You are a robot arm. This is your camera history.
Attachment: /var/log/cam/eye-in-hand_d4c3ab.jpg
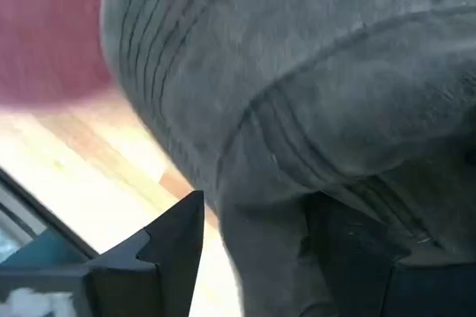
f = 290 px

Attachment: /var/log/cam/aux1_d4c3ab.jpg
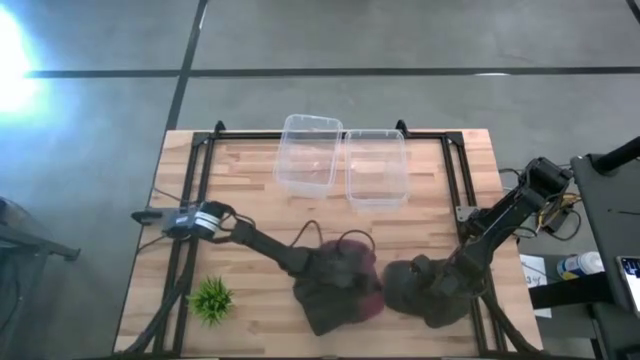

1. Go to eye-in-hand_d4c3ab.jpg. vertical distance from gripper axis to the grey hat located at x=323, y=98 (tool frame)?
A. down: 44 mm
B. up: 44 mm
B
